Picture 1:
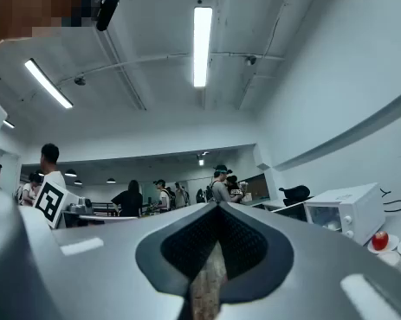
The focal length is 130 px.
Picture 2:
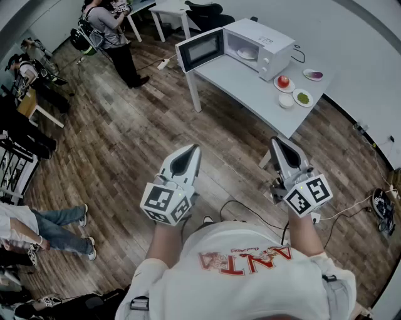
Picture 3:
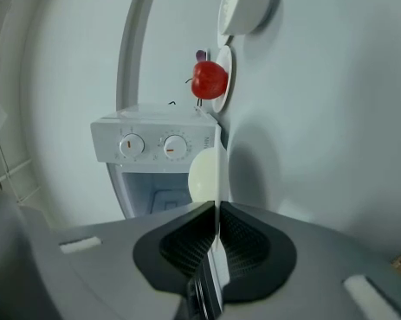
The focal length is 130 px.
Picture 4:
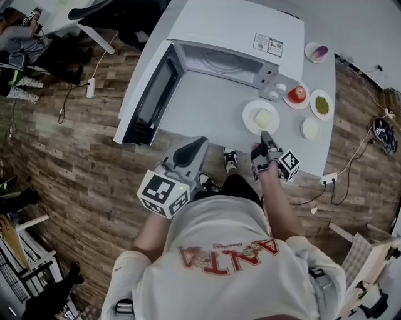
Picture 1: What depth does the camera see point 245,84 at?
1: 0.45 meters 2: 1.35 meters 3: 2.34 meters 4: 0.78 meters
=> 3
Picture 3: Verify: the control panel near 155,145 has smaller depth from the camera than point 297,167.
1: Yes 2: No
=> 2
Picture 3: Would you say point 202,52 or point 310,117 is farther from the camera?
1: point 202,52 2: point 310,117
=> 1
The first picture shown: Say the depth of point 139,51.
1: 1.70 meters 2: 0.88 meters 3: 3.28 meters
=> 1
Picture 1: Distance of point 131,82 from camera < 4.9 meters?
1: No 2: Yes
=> 2
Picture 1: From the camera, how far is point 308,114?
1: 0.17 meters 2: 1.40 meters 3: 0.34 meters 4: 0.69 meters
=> 2
